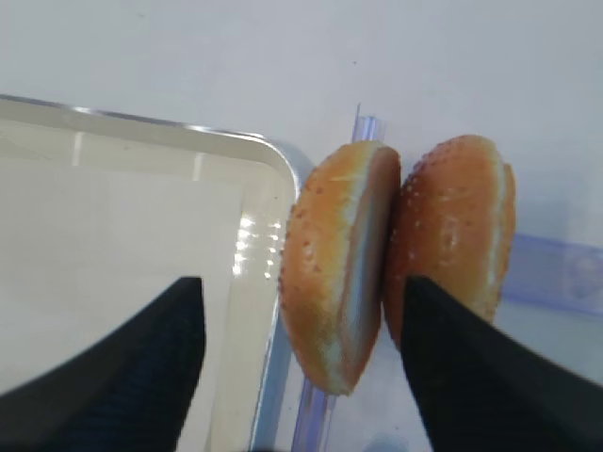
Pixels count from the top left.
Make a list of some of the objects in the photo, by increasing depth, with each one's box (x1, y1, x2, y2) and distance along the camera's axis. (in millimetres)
1. clear plastic strip: [292, 105, 385, 452], 242 mm
2. beige tray: [0, 96, 310, 452], 246 mm

